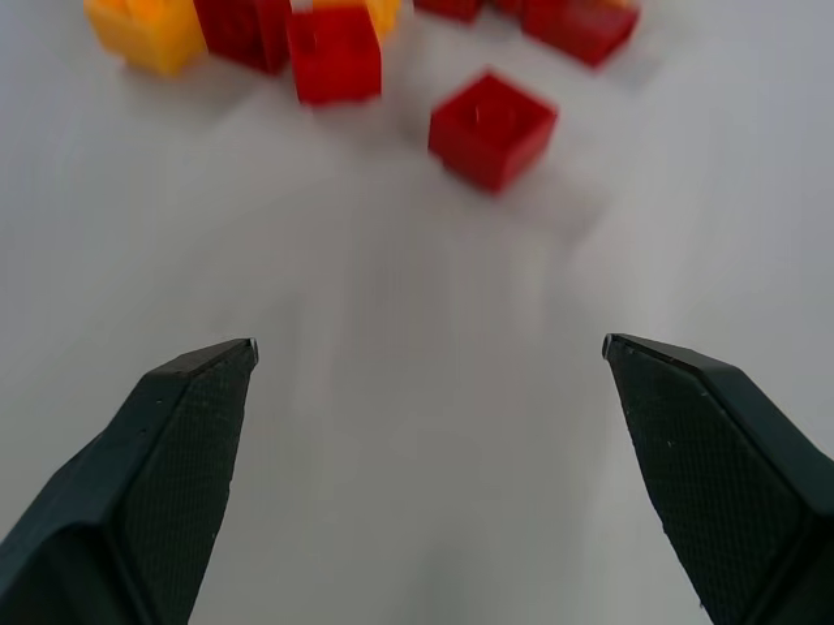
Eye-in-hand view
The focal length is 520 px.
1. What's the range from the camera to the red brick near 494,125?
About 182 millimetres.
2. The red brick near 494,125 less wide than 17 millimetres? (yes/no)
No.
